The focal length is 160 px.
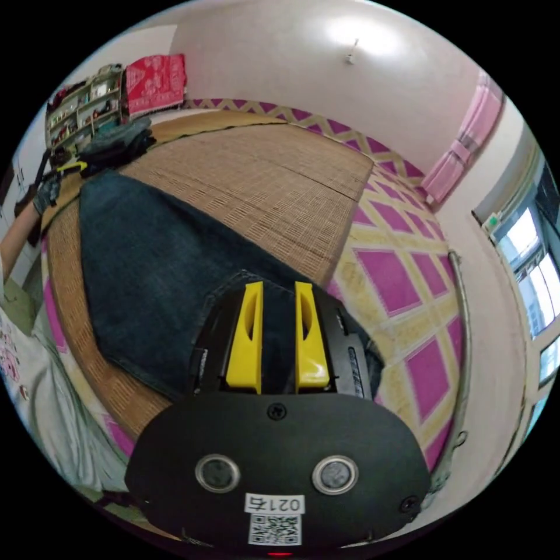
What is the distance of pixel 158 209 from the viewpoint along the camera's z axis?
265 mm

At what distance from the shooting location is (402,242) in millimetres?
418

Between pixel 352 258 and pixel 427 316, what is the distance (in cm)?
24.4

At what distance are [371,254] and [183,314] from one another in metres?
0.385

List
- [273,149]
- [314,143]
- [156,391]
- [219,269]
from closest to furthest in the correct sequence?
[156,391]
[219,269]
[273,149]
[314,143]

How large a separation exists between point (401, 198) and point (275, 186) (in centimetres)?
72.5

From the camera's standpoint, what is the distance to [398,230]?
45.4 centimetres

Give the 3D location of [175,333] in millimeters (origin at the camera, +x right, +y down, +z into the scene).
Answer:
(-127, 58, 171)

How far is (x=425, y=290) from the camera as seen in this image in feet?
1.115

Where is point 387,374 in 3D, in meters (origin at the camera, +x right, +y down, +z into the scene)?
(0.177, 0.146, 0.215)

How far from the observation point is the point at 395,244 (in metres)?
0.398

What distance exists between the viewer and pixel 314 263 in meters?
0.285

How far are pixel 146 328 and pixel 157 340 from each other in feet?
0.082

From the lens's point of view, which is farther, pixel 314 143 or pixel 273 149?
pixel 314 143

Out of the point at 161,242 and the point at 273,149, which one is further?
the point at 273,149

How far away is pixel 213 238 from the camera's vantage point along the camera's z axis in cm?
25.7

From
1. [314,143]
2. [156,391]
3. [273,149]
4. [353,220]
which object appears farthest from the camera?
[314,143]

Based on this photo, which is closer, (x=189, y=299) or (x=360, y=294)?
(x=189, y=299)

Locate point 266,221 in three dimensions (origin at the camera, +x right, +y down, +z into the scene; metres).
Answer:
(-0.029, -0.127, 0.312)

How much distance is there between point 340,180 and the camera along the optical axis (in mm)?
516

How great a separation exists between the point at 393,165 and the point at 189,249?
158.0 centimetres

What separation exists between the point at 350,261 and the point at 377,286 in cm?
7.6

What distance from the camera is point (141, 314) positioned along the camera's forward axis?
17.2 cm
